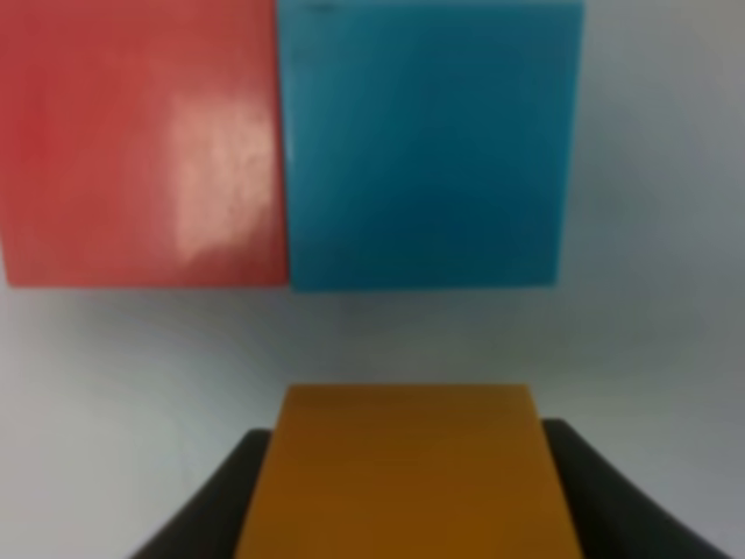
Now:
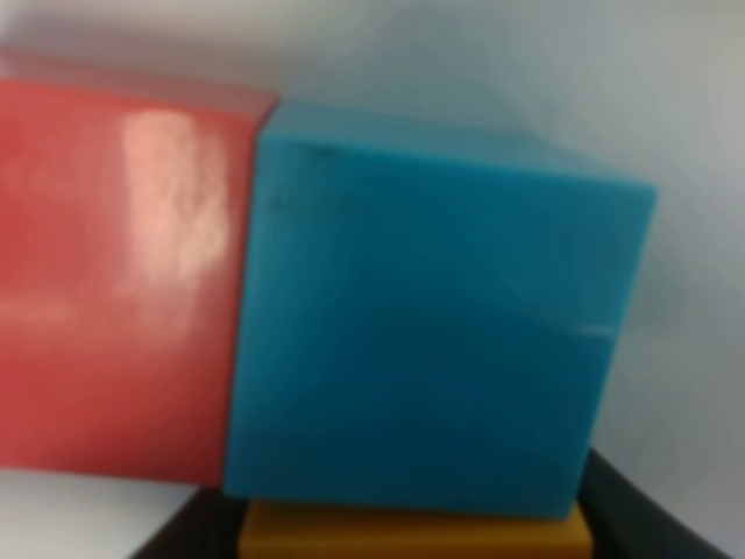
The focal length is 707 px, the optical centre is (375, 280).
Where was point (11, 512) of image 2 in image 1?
[117, 363]
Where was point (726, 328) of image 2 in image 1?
[715, 177]
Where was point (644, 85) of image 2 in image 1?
out of view
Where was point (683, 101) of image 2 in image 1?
out of view
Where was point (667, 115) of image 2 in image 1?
out of view
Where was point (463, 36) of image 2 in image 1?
out of view
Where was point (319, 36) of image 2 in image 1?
out of view
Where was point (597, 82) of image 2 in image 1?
out of view
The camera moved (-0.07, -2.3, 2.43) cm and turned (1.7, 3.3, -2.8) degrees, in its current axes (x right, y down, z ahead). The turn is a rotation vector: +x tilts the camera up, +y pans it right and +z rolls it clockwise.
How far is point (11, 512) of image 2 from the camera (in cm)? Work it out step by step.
Same point in image 1: (117, 363)
Lens distortion: small
Corrected for the turn = (117, 363) rotated by (-1.7, -3.3, 2.8) degrees = (64, 372)
Parallax in y = 372 - 512 = -140 px
Pixels from centre = 372 - 280 = 92 px
Depth = (focal length × move down - pixels from centre × move ahead) / parallax = (707 × (-2.3) - 92 × 2.43) / (-140) = (-1626.1 - 223.56) / (-140) = -1849.66 / (-140) = 13.2 cm
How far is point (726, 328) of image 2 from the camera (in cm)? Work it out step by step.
Same point in image 1: (715, 177)
Lens distortion: small
Corrected for the turn = (715, 177) rotated by (-1.7, -3.3, 2.8) degrees = (669, 216)
Parallax in y = 216 - 328 = -112 px
Pixels from centre = 216 - 280 = -64 px
Depth = (focal length × move down - pixels from centre × move ahead) / parallax = (707 × (-2.3) - (-64) × 2.43) / (-112) = (-1626.1 - (-155.52)) / (-112) = -1470.58 / (-112) = 13.1 cm
